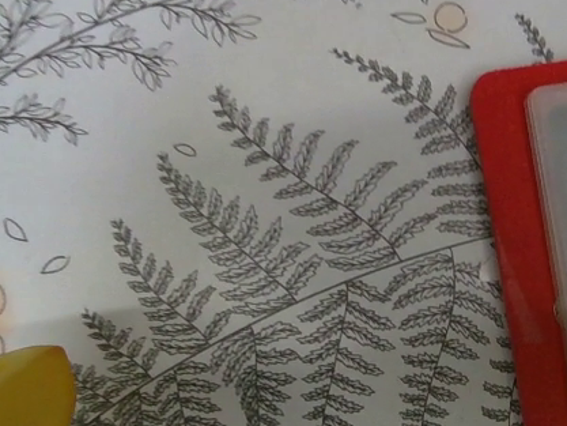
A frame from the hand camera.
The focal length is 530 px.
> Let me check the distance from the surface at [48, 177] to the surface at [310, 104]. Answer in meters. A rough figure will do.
0.06
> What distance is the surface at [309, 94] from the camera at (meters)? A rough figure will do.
0.12
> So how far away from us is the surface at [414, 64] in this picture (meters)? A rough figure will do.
0.12
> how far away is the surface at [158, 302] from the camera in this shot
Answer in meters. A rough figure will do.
0.12
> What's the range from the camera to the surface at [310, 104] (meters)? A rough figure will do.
0.12
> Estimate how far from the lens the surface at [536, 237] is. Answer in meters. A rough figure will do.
0.11
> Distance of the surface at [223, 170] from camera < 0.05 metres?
No
